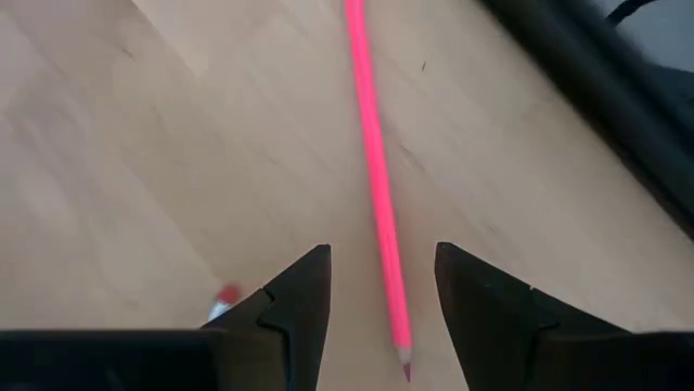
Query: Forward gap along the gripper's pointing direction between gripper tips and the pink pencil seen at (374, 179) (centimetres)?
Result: 4.2 centimetres
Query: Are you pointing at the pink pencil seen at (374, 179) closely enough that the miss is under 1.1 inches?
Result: yes
